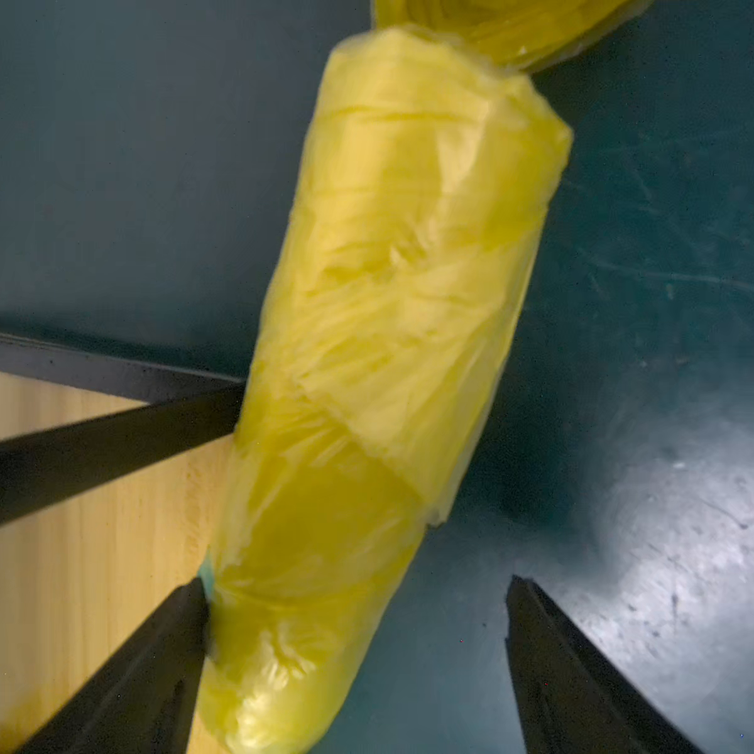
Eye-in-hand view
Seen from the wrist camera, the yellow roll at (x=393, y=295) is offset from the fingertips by 0.8 cm right.
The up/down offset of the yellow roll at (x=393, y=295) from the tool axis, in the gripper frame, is 6.5 cm up.
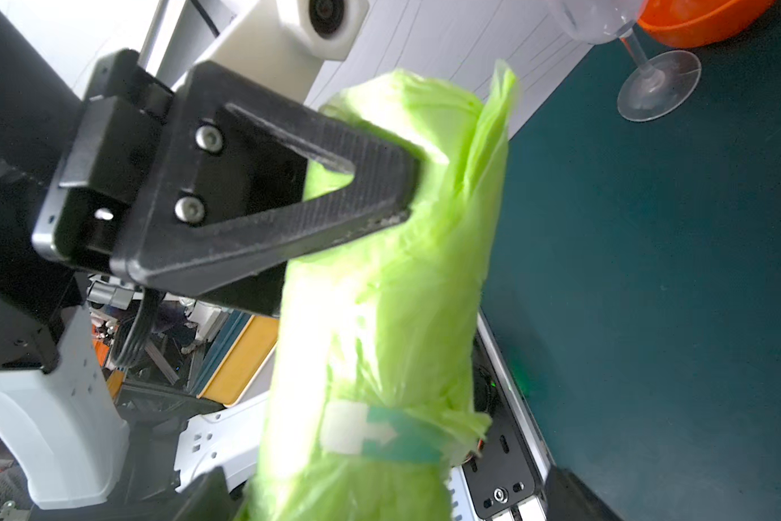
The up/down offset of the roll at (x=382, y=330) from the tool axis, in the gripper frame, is 3.7 cm up.
